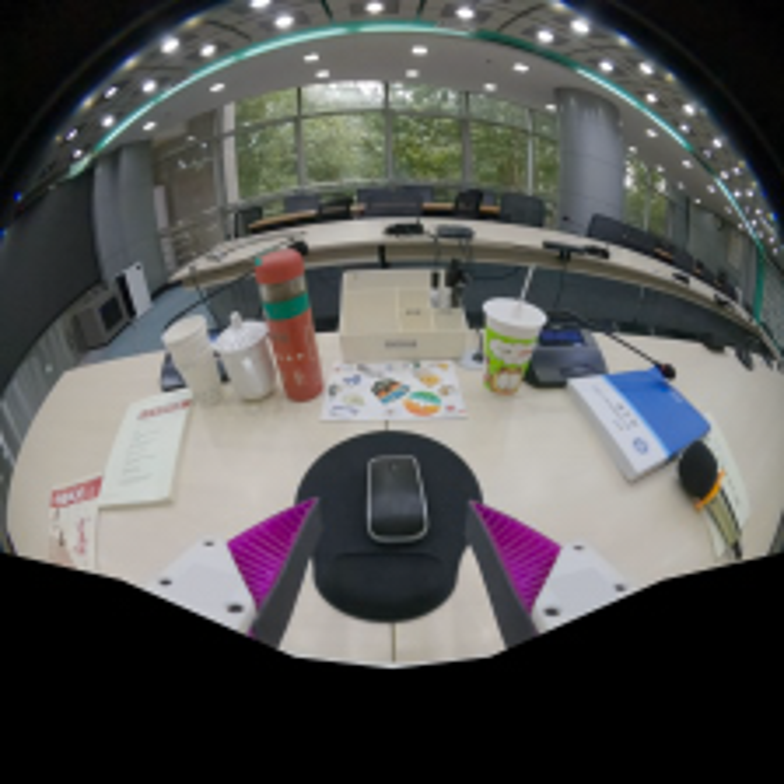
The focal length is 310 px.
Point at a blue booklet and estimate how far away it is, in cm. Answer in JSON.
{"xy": [642, 421], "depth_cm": 36.2}
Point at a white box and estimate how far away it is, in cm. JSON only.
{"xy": [386, 313], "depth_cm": 54.4}
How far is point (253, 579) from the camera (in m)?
0.082
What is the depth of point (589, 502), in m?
0.301
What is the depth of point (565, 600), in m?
0.063
